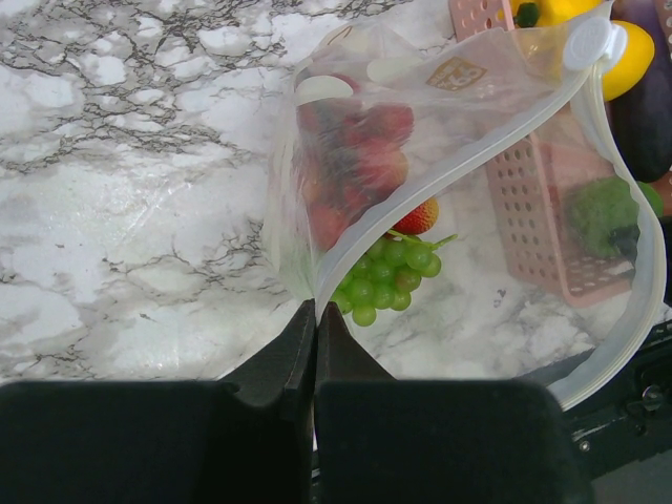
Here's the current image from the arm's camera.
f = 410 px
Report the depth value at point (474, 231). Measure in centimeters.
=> Approximately 39.8cm
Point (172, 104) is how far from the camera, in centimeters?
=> Approximately 32.4cm
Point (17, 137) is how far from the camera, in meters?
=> Approximately 0.303m
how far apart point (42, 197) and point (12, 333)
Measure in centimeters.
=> Approximately 10.9cm
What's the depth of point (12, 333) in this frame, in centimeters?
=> Approximately 31.7cm
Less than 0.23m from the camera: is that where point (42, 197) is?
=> Nope
